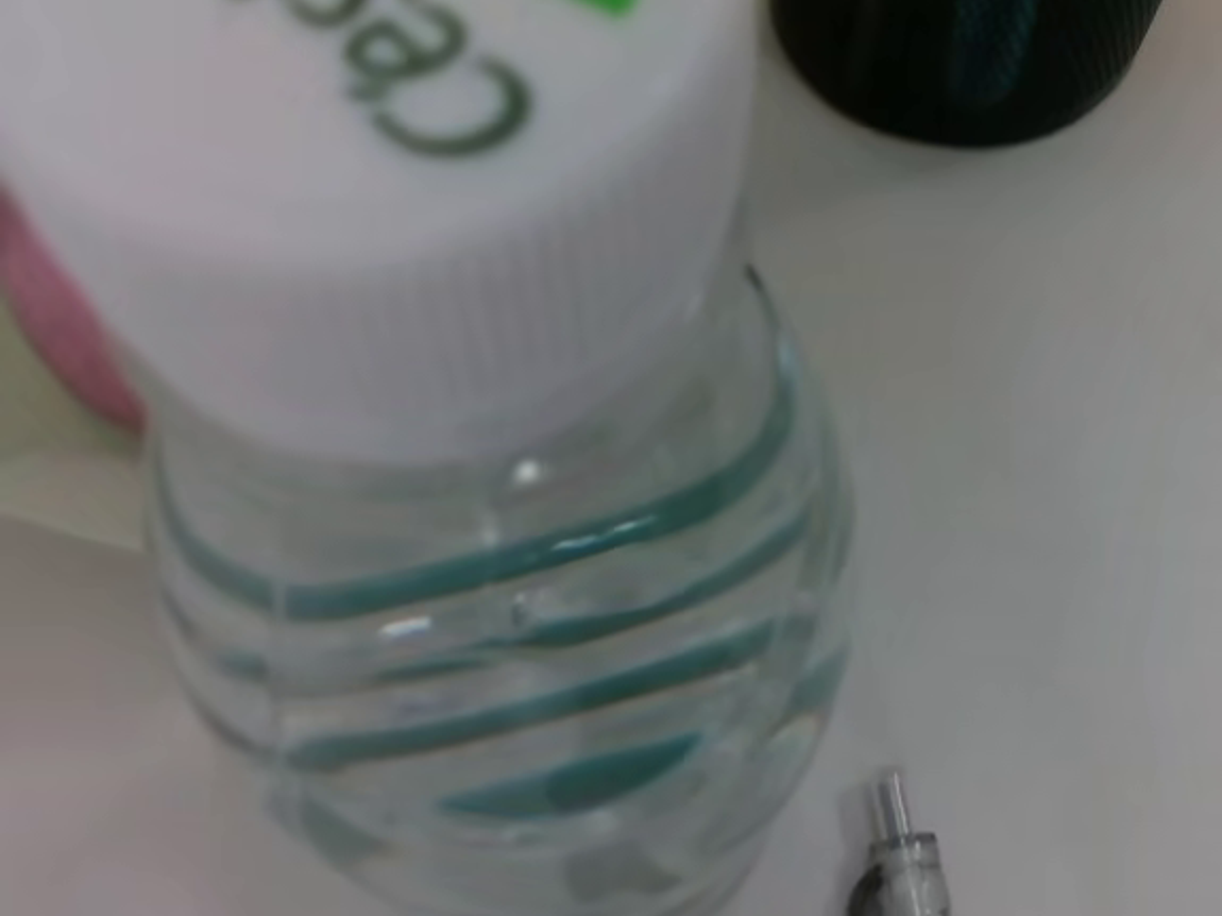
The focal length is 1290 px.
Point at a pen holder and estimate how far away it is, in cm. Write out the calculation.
Pixel: (942, 66)
Edges: (798, 69), (1127, 69)
Size in the image = 1127 - 798 = 329 px
Real size ≈ 6.6 cm
Distance = focal length * real size / size in the image = 1290 * 6.6 / 329 = 25.9 cm
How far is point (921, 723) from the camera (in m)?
0.220
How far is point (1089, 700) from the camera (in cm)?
22.1
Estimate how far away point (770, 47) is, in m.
0.275
